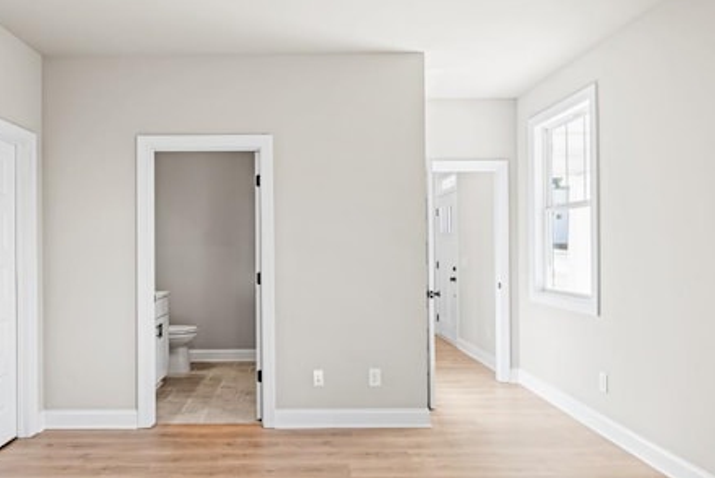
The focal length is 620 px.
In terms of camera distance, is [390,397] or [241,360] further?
[241,360]

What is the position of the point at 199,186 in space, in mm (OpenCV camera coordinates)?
(-1871, -621, 7216)

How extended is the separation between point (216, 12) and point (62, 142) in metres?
1.56

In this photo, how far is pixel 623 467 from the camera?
3.68 meters

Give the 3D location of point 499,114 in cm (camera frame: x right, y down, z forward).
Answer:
(130, -115, 596)

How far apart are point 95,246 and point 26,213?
49 centimetres

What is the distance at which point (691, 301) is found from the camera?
3430 mm

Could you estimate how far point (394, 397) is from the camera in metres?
4.40

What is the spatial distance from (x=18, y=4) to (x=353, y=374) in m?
3.11

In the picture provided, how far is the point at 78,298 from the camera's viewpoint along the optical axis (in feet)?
13.9

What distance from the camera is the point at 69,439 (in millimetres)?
3963

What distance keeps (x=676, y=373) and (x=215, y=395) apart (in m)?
3.46

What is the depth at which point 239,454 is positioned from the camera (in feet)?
12.2

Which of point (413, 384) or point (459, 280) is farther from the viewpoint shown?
point (459, 280)

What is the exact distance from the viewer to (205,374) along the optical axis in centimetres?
620

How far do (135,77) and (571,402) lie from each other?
13.0 feet

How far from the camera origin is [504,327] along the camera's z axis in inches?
234

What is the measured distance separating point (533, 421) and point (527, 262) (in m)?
1.59

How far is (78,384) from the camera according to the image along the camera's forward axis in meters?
4.22

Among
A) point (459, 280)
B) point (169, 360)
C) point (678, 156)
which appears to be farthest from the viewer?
point (459, 280)

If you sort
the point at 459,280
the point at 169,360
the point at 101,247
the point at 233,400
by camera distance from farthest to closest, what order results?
the point at 459,280
the point at 169,360
the point at 233,400
the point at 101,247

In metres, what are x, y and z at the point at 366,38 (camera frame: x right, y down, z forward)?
(0.05, -1.31, 4.13)
